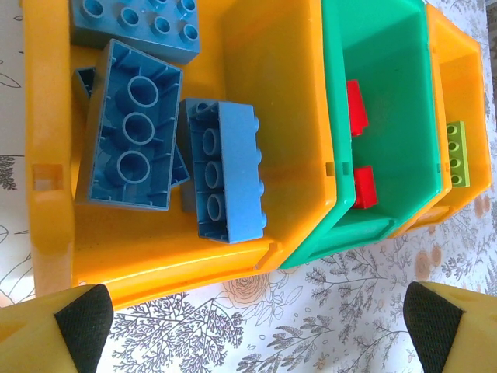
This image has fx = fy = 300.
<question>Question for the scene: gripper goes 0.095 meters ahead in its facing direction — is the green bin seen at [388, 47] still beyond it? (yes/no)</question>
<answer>Yes</answer>
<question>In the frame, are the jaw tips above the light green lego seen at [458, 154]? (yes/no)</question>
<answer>No</answer>
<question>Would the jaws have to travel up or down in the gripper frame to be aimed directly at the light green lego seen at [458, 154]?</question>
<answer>Down</answer>
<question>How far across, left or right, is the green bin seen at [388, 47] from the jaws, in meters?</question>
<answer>Right 0.106 meters</answer>
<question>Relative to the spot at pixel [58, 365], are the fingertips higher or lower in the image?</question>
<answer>Higher</answer>
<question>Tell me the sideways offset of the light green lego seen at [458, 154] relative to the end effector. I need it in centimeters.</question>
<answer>Right 19.7 centimeters</answer>
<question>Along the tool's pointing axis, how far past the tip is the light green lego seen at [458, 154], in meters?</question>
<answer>0.205 meters</answer>
